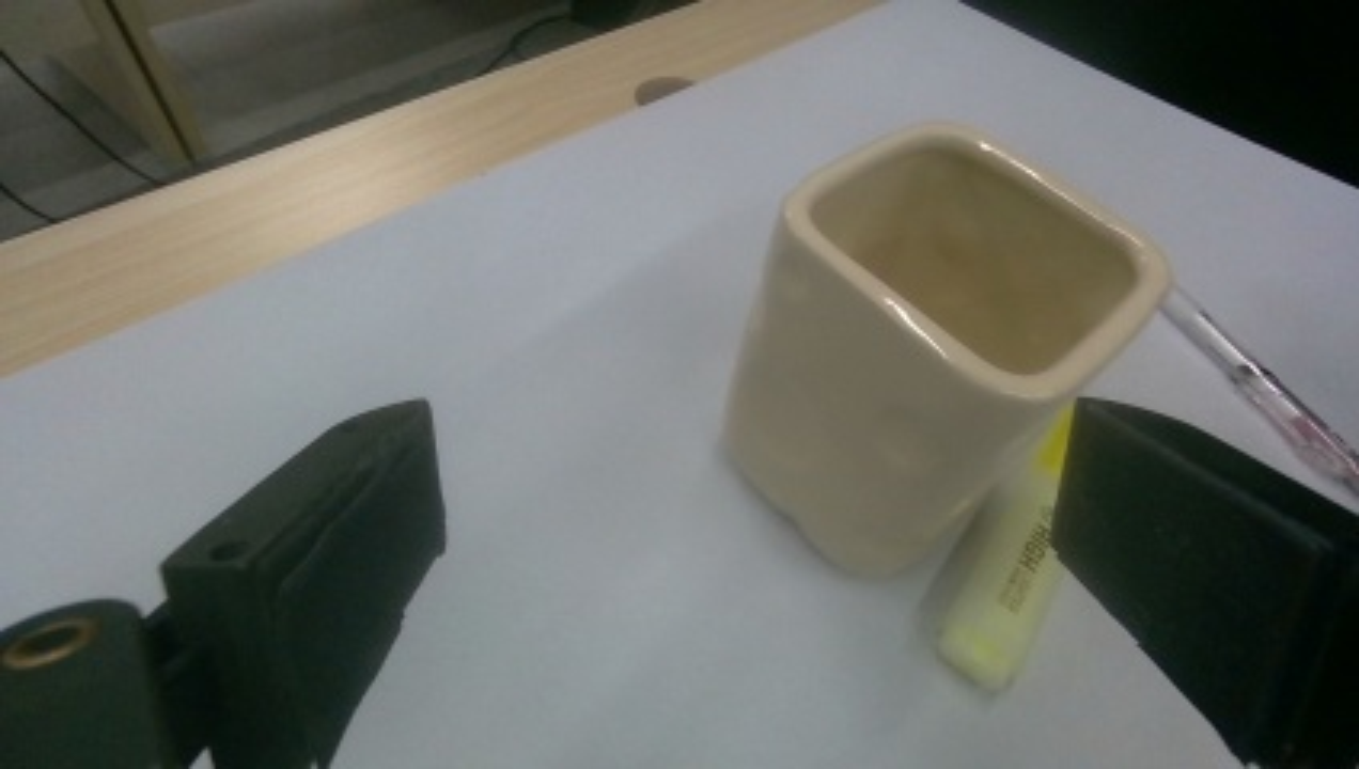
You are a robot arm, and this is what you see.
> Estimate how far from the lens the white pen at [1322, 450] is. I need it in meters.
0.280 m
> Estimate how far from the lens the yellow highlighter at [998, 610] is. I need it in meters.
0.212 m
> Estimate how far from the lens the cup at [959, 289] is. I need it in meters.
0.228 m
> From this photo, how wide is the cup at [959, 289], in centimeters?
7.8 cm
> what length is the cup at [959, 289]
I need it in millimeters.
125 mm
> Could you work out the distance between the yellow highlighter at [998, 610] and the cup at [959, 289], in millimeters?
102 mm
